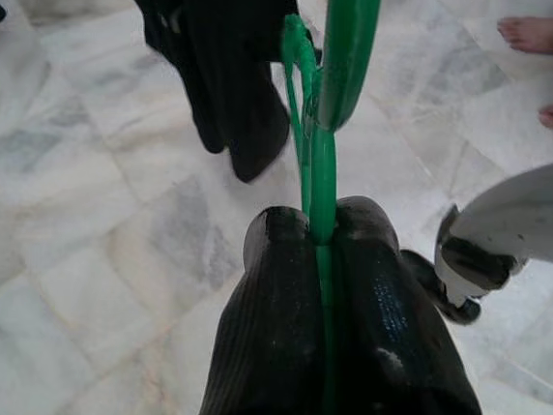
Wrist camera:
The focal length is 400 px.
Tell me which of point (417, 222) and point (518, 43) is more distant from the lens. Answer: point (518, 43)
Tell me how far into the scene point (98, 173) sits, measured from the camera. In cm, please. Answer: about 88.5 centimetres
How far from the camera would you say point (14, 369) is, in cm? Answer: about 79.1 centimetres
